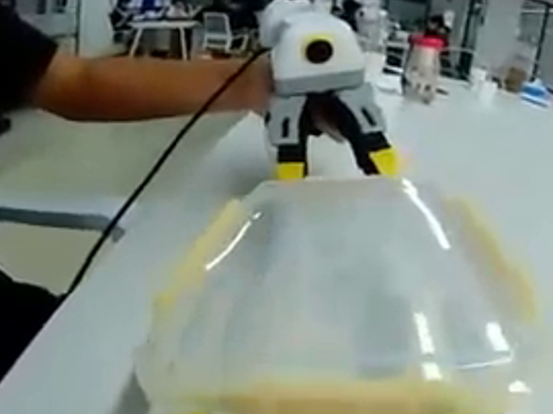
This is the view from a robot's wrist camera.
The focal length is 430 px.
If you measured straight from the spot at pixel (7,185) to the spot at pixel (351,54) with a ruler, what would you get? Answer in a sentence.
The estimated distance from the spot at pixel (351,54) to the spot at pixel (7,185) is 244.1 centimeters.

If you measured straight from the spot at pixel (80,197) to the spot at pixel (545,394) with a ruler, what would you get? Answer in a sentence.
The estimated distance from the spot at pixel (545,394) to the spot at pixel (80,197) is 56.0 centimeters.

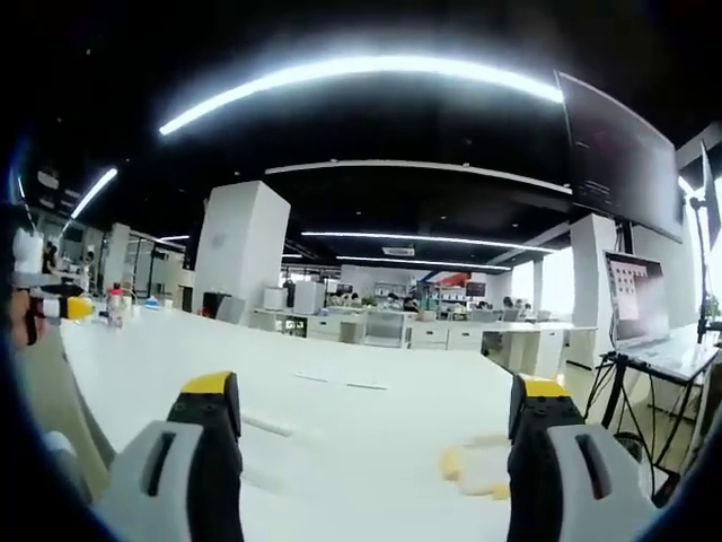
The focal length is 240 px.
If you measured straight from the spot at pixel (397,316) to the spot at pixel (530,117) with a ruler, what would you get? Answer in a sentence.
The estimated distance from the spot at pixel (530,117) to the spot at pixel (397,316) is 259.6 centimeters.

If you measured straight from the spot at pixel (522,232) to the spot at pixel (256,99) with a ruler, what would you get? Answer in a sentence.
The estimated distance from the spot at pixel (256,99) to the spot at pixel (522,232) is 535.0 centimeters.

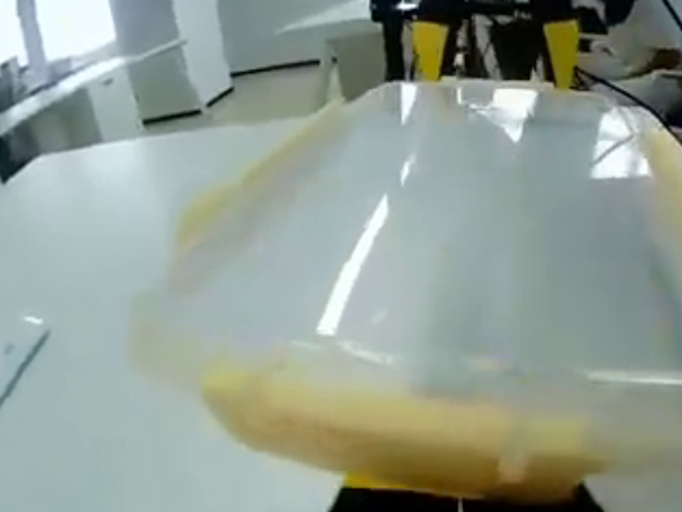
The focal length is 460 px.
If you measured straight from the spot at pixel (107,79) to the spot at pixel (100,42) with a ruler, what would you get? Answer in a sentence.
The estimated distance from the spot at pixel (100,42) to the spot at pixel (107,79) is 258.9 centimeters.

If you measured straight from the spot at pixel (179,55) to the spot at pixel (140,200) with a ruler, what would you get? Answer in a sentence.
The estimated distance from the spot at pixel (140,200) to the spot at pixel (179,55) is 378.4 centimeters.

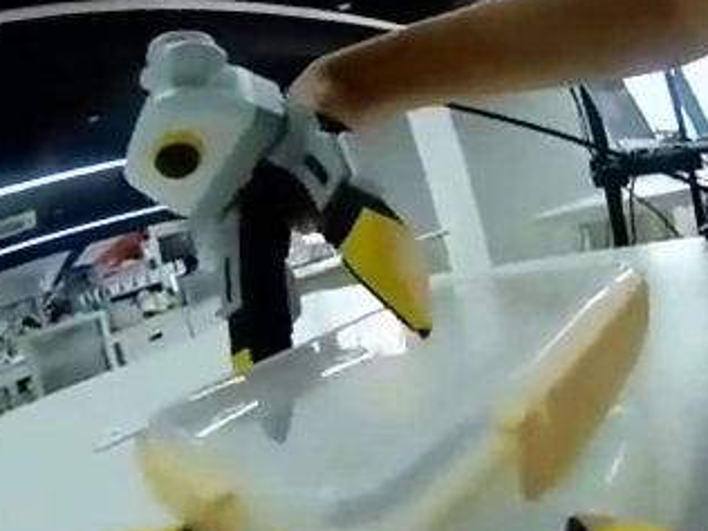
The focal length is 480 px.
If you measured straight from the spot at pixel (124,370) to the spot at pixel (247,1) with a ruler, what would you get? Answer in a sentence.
The estimated distance from the spot at pixel (247,1) to the spot at pixel (124,370) is 310.9 centimeters.

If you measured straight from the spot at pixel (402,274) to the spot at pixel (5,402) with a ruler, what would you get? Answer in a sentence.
The estimated distance from the spot at pixel (5,402) to the spot at pixel (402,274) is 242.6 centimeters.

